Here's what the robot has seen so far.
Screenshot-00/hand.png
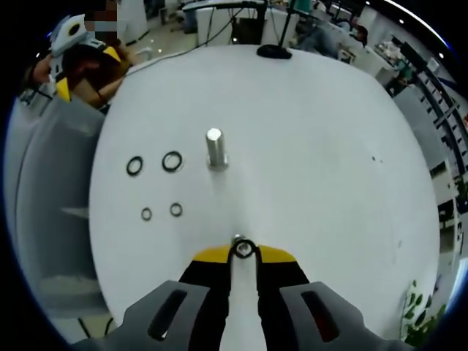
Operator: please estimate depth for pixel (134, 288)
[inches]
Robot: 5.7 inches
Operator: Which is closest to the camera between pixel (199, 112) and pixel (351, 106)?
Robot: pixel (199, 112)
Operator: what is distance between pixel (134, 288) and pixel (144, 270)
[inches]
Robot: 1.6 inches
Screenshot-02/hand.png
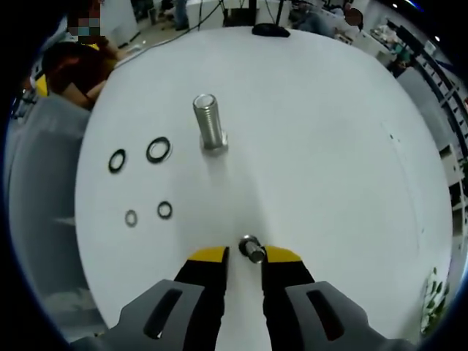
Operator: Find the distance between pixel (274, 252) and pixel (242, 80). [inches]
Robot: 9.0 inches
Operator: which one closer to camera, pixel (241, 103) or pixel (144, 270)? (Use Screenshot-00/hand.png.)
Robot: pixel (144, 270)
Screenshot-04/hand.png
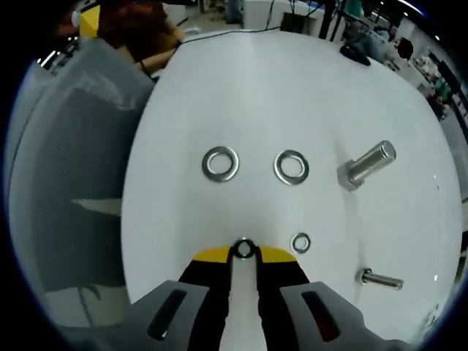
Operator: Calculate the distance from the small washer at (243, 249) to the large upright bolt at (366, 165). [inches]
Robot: 5.0 inches
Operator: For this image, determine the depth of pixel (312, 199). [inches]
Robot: 5.1 inches
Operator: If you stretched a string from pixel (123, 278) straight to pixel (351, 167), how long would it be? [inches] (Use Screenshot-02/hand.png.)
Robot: 12.4 inches
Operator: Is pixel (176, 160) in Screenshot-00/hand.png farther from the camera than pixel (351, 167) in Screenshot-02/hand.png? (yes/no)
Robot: yes
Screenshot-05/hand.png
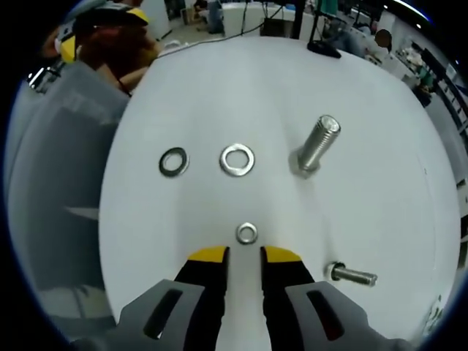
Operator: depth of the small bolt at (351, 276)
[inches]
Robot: 3.1 inches
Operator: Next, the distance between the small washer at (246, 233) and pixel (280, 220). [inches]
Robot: 1.3 inches
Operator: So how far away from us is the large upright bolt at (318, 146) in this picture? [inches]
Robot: 4.1 inches
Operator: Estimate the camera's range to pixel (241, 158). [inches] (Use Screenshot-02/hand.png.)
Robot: 6.4 inches
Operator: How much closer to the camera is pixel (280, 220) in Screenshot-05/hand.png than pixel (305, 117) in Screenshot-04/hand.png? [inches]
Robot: 1.2 inches
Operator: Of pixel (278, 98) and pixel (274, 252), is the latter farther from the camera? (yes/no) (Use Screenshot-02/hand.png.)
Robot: no
